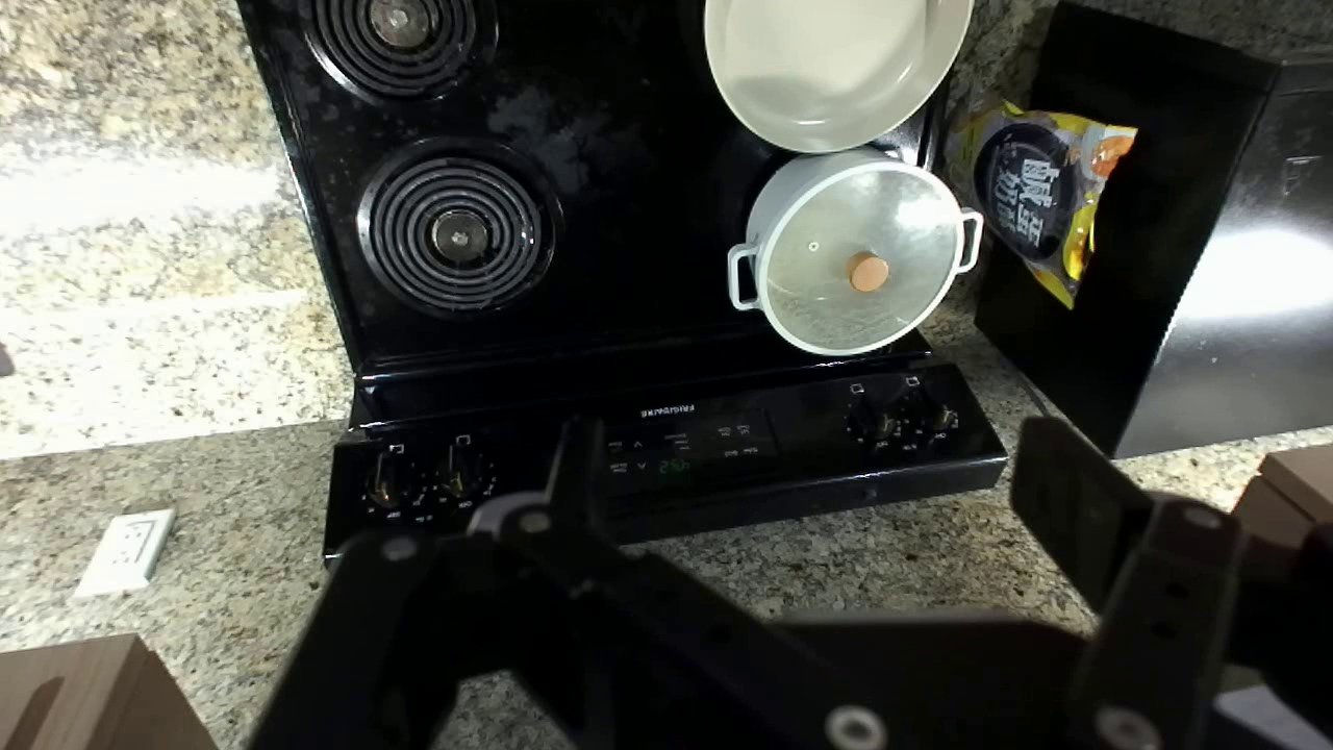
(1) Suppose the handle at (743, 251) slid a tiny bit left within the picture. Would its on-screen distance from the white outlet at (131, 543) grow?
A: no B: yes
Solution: A
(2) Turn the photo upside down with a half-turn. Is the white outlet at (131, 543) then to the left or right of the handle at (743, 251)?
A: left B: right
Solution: B
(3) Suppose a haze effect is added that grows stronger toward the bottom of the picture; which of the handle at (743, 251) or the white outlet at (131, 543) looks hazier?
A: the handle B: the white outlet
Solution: B
